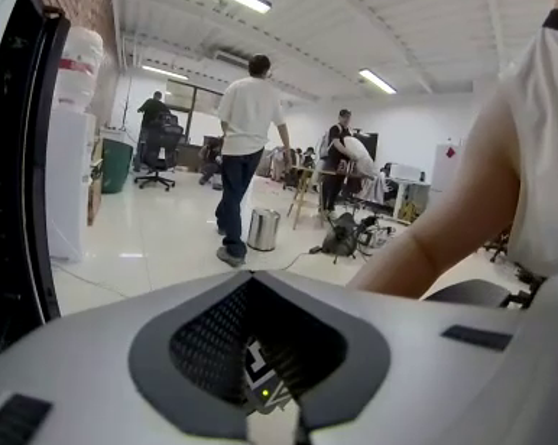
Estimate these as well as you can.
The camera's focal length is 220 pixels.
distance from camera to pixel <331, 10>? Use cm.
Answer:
203.4 cm
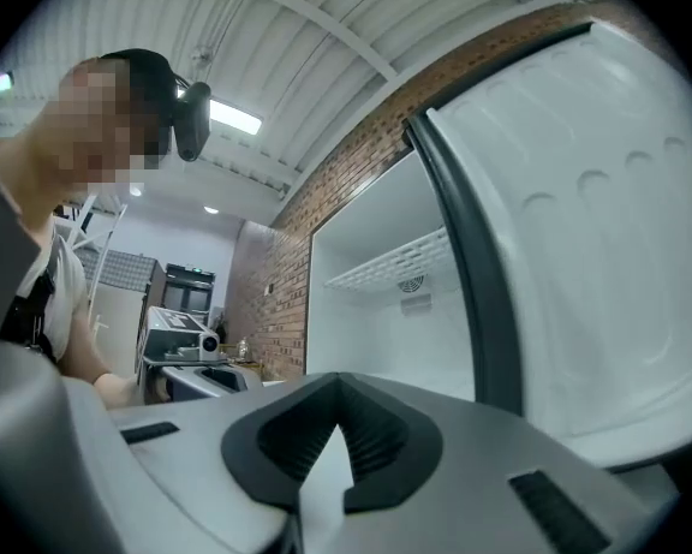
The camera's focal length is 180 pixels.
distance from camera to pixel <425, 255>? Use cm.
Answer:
33.8 cm
